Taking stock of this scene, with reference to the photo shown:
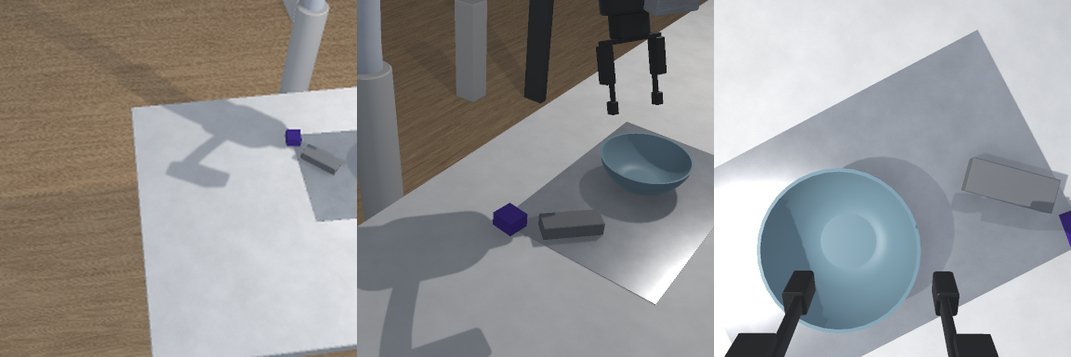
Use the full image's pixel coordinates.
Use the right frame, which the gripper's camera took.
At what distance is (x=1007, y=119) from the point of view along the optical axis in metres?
0.280

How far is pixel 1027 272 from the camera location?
0.275m

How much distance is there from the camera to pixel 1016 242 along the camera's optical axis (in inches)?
10.84

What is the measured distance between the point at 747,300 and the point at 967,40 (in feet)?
1.104

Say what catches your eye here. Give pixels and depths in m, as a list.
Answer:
- block [1010, 185]: 0.258 m
- bowl [841, 248]: 0.278 m

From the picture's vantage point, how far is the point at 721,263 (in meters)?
0.287

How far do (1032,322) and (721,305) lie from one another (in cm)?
30.7

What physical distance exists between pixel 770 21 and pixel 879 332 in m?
0.327

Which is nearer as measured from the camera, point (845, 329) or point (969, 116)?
point (845, 329)

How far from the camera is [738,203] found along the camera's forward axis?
28.9 cm

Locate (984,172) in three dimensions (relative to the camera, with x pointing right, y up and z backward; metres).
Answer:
(0.084, 0.005, -0.260)

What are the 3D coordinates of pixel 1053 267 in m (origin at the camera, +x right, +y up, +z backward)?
(0.158, -0.087, -0.274)

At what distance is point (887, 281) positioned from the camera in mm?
260

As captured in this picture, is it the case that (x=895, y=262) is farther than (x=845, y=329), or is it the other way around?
(x=895, y=262)

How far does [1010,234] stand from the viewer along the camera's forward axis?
27.6 cm

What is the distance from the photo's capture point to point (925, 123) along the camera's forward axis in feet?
0.931

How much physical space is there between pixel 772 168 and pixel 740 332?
165 mm
